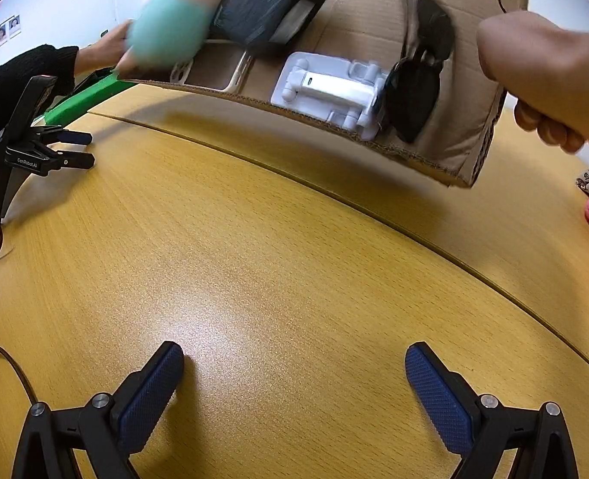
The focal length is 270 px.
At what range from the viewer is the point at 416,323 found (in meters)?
0.115

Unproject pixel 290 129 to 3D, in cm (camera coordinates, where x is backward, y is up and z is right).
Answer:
(-23.7, 10.5, -0.3)

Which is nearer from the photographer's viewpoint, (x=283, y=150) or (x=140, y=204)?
(x=140, y=204)

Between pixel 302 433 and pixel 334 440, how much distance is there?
1.3cm

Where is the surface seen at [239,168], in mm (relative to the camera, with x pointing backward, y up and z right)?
(-198, 56, -43)

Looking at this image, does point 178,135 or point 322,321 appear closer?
point 322,321

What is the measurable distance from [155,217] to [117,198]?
0.057 m

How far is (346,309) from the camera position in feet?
0.397

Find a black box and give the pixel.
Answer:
(264, 7)

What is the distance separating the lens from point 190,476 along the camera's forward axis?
2.67 inches

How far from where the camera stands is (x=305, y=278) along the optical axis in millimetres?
132

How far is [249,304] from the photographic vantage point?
12.2 cm

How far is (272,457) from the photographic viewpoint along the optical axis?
7.6cm

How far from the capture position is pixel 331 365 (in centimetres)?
10.3

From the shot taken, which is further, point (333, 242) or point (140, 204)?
point (140, 204)

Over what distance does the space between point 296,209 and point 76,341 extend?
0.508 feet

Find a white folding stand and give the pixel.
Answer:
(333, 89)

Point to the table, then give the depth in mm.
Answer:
(299, 250), 145 mm

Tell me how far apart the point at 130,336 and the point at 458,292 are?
0.176m

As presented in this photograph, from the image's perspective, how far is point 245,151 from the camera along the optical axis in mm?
214

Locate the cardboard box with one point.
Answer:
(463,25)

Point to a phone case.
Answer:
(212, 70)
